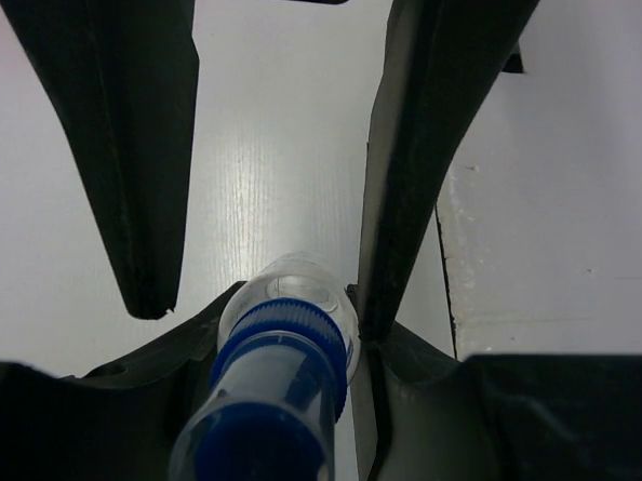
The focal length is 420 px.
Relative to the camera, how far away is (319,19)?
491mm

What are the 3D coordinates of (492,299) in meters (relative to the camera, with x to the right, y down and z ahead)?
(0.168, 0.058, 0.415)

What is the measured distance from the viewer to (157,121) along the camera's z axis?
0.074m

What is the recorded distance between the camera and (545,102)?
1.598 ft

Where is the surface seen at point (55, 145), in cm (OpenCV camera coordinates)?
(-26.6, -9.6, 41.7)

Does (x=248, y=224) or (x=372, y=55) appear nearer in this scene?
(x=248, y=224)

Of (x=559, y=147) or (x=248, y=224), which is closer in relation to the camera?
(x=248, y=224)

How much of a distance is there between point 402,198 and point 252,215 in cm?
35.5

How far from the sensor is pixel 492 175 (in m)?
0.453

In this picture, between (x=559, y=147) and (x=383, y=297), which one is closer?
(x=383, y=297)

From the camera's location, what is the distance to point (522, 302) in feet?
1.369

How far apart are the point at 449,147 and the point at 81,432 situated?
62mm

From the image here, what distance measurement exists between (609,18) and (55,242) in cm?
68.5

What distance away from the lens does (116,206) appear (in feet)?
0.221

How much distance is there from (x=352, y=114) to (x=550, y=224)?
0.239 meters

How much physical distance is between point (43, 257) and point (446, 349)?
38.7 centimetres

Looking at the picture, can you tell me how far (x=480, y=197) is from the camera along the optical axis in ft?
1.460

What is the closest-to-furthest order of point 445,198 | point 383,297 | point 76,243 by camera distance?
1. point 383,297
2. point 76,243
3. point 445,198

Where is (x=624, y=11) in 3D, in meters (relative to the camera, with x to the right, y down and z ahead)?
(0.382, -0.288, 0.537)

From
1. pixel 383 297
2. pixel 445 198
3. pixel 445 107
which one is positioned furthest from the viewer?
pixel 445 198

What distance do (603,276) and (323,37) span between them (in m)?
0.397

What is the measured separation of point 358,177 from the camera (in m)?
0.439

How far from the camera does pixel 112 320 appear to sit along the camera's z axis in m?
0.376
